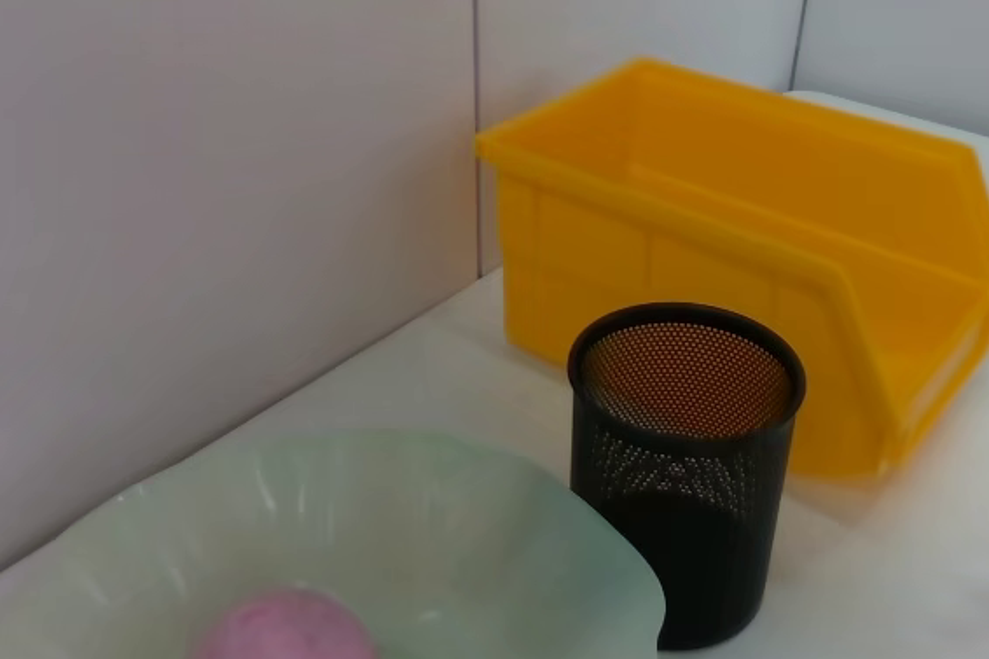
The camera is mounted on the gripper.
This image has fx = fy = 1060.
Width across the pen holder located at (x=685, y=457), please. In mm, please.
75
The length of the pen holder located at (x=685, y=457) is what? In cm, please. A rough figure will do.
13
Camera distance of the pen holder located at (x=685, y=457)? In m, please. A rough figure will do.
0.34
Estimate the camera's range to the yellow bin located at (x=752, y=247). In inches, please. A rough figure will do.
16
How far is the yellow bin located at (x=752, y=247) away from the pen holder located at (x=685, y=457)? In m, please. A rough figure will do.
0.11
